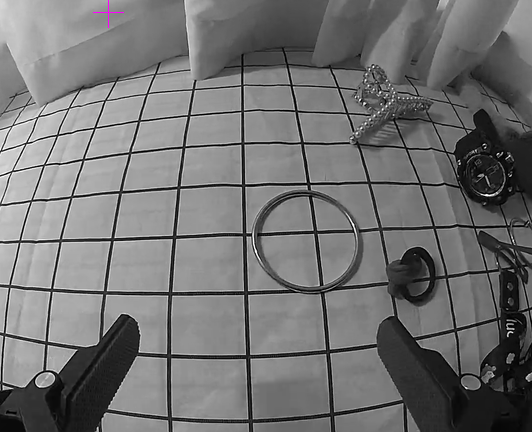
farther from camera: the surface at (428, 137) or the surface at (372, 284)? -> The surface at (428, 137).
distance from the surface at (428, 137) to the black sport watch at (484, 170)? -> 6.7 cm.
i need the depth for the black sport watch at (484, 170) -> 19.6 cm.
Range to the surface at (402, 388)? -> 8.1 cm.
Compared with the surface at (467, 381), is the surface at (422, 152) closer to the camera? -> No.
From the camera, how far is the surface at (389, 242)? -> 19.4 cm.
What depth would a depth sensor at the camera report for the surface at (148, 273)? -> 17.9 cm.
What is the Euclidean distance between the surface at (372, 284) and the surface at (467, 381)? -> 11.9 cm.
